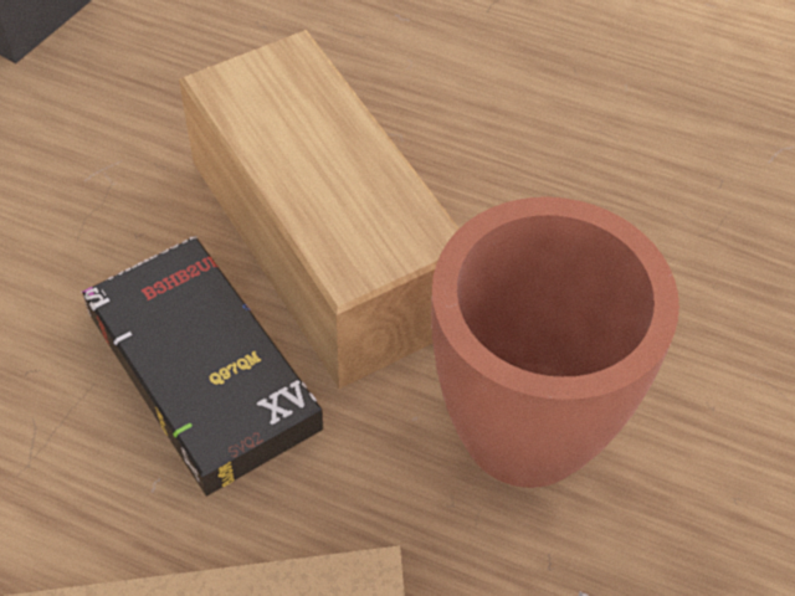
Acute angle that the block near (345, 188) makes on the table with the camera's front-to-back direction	32°
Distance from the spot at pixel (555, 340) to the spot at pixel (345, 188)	6.0 cm
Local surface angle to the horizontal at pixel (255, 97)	0°
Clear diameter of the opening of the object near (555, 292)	3.9 cm
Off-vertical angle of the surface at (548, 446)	7°
